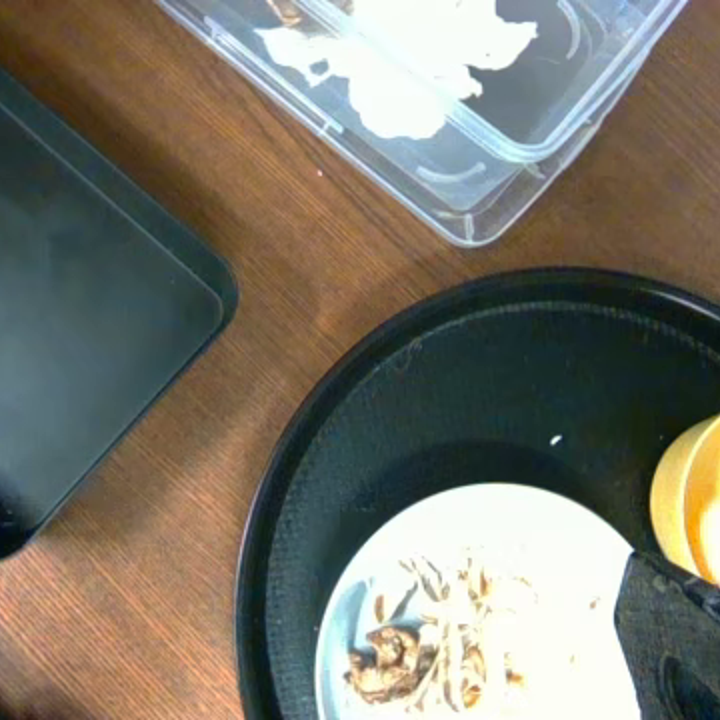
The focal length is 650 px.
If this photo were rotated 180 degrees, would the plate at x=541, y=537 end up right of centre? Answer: no
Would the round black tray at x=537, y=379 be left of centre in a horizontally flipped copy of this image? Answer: yes
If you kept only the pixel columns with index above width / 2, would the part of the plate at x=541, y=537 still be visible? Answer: yes
